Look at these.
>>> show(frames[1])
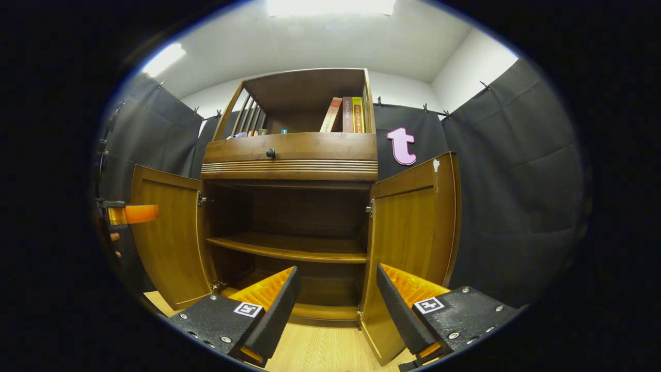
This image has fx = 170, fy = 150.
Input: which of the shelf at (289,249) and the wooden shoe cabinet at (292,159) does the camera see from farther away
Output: The shelf.
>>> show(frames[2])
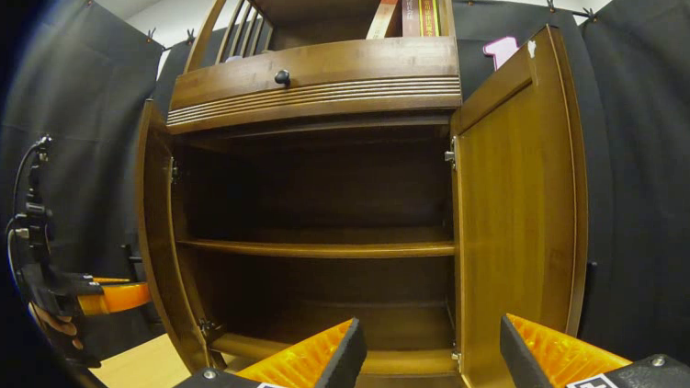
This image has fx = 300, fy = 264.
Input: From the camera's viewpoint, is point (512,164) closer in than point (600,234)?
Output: Yes.
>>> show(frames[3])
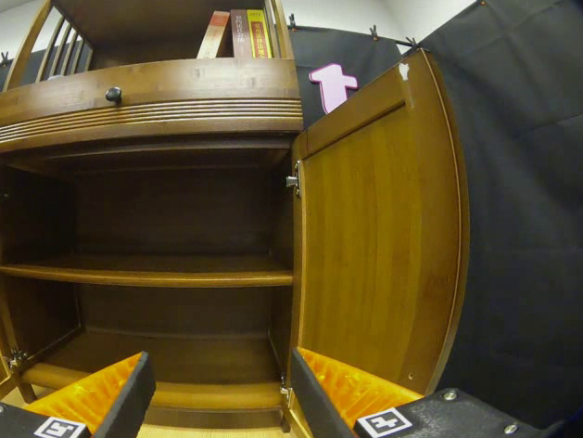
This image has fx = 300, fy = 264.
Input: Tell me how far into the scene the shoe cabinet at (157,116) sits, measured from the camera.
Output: ~39.7 centimeters.
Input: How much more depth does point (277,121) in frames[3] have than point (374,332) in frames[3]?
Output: ~16.8 centimeters.
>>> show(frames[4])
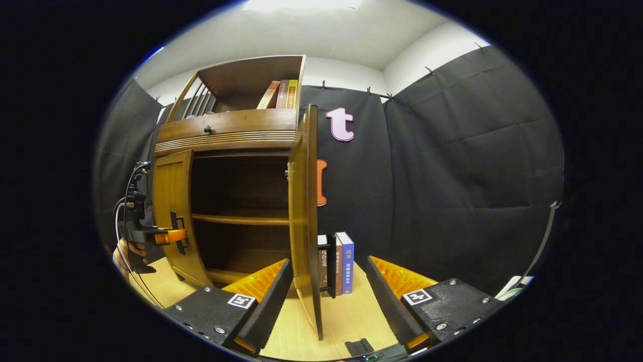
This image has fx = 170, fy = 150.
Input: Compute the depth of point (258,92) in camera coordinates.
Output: ~87.2 centimeters.
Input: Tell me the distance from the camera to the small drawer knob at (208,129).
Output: ~40.5 centimeters.
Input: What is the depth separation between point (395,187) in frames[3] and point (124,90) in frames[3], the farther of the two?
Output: ~14.8 centimeters.
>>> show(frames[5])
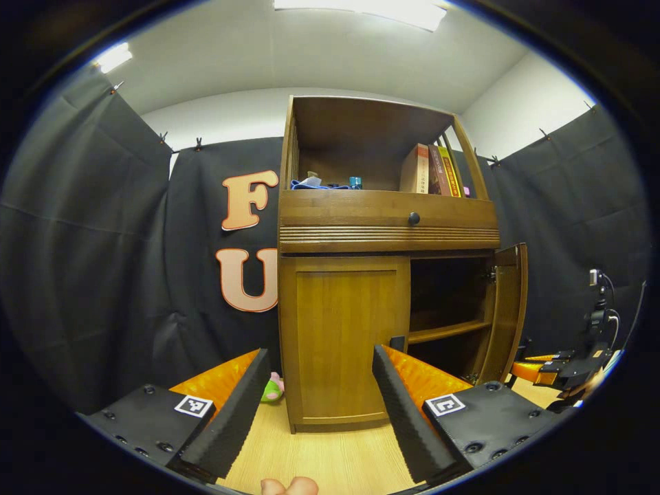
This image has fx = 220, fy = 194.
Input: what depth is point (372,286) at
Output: ~44.6 centimeters.
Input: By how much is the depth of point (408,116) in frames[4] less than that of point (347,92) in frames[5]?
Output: 103.3 centimeters.
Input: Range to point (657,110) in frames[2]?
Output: ~52.7 centimeters.
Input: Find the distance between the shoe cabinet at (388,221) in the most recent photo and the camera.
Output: ~46.0 centimeters.
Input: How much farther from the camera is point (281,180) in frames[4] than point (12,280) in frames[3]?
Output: 46.3 centimeters.
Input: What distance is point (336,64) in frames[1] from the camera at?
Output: ~193.6 centimeters.
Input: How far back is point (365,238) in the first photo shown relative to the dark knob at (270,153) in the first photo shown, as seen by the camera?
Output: ~13.2 centimeters.
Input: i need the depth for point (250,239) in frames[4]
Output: ~86.9 centimeters.
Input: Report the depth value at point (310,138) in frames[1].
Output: ~46.3 centimeters.
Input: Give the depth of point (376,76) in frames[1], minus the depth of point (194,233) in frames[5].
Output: 107.2 centimeters.
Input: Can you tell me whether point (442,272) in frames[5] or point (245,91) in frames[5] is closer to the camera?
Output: Point (442,272) in frames[5].
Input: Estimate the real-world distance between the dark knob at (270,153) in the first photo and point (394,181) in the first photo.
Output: ~34.1 centimeters.
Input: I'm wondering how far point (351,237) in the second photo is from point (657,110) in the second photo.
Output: ~110.1 centimeters.
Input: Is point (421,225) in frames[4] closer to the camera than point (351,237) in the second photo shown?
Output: No.
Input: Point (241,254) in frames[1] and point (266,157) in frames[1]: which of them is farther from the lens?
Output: Point (241,254) in frames[1].
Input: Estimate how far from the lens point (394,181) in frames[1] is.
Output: ~29.9 centimeters.
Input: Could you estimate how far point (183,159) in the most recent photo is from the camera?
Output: ~99.3 centimeters.
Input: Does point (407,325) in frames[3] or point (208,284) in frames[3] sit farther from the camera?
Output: Point (208,284) in frames[3].
